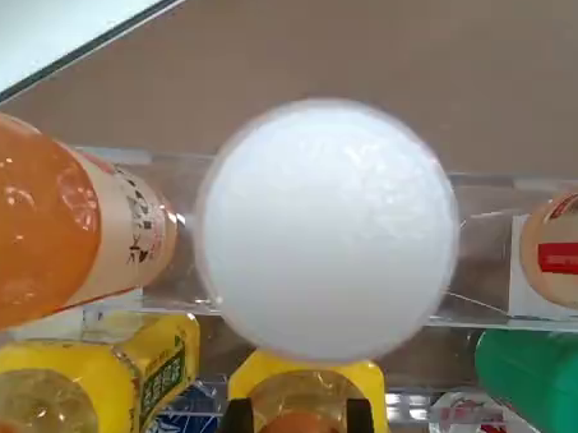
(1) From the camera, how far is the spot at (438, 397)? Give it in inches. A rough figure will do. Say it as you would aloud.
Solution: Sixteen inches.
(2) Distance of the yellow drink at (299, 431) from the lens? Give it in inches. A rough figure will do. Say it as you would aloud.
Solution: Five inches.
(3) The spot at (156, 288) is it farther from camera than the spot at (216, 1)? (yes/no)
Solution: No.
